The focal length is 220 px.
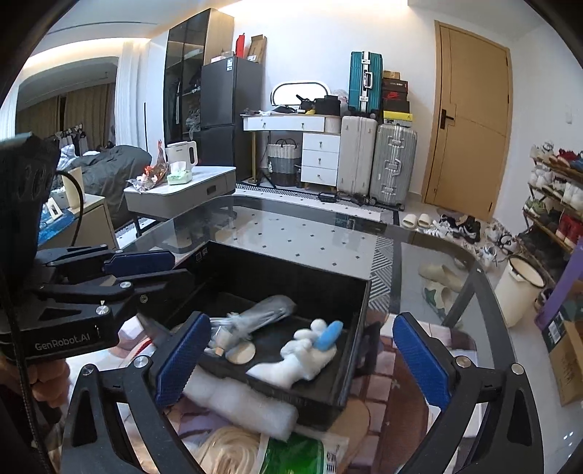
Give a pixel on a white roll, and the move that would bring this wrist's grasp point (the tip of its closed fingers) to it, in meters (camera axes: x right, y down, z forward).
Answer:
(237, 401), offset (-0.040, 0.052, -0.021)

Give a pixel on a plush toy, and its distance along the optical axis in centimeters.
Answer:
(306,350), 17.0 centimeters

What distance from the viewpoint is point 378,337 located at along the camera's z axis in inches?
8.83

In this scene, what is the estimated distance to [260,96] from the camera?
2.081 meters

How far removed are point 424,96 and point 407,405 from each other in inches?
97.57

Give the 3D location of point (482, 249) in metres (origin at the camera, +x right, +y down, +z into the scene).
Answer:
(1.164, -0.018, 1.101)

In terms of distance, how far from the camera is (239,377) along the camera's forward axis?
115 millimetres

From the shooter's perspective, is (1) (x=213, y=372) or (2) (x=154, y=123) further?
(2) (x=154, y=123)

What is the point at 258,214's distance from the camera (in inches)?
20.52

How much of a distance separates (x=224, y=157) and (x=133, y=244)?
2.116m

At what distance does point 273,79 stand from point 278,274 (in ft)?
8.729

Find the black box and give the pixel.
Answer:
(350, 328)

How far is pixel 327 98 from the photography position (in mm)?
1642

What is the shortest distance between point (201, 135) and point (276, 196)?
4.200ft

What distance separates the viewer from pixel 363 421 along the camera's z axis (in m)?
0.144

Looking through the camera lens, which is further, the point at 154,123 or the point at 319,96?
the point at 154,123

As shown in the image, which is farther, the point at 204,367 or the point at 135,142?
the point at 135,142

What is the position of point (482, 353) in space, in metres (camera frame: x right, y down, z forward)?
(0.225, 0.126, 0.190)

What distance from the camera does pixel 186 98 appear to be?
2.027 meters

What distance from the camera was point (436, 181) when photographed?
6.496ft
